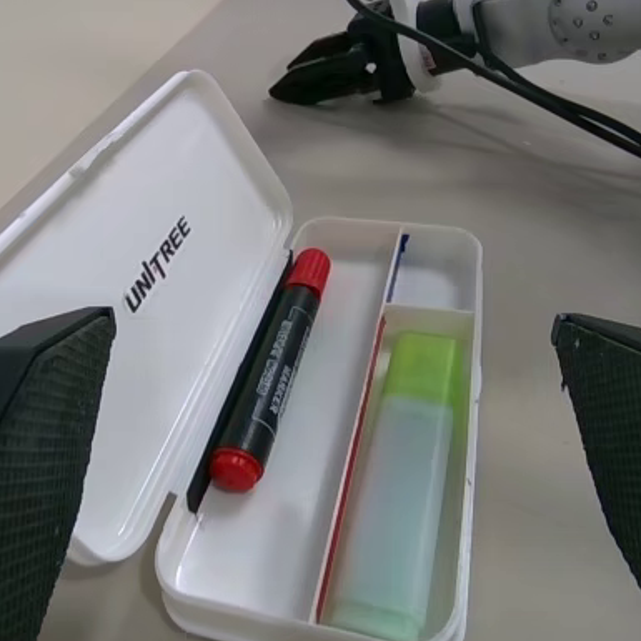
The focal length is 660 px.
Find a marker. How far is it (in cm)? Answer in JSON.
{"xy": [238, 460], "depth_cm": 21.1}
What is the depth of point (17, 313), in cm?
17.5
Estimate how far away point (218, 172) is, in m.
0.279
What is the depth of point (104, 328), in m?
0.101
